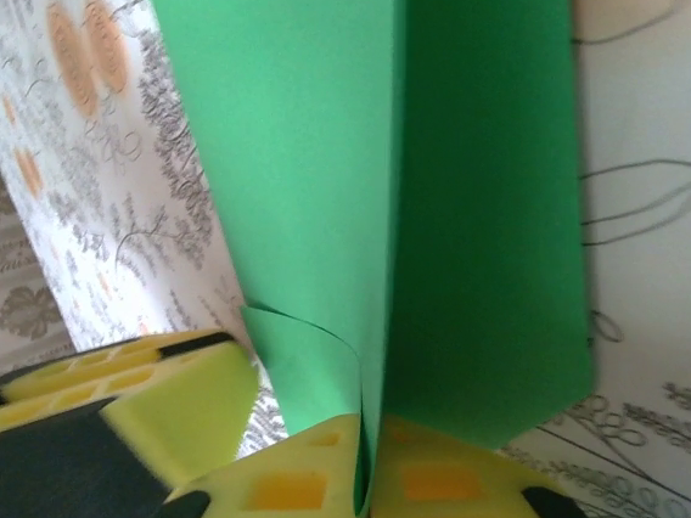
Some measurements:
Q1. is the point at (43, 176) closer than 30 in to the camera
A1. Yes.

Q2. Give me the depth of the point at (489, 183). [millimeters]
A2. Estimated at 58 mm.

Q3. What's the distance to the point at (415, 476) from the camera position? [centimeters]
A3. 6.9 cm from the camera.

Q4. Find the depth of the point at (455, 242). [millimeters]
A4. Depth: 65 mm.

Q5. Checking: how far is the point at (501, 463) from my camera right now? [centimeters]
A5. That's 6.8 cm.

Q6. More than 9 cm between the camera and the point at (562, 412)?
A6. No.

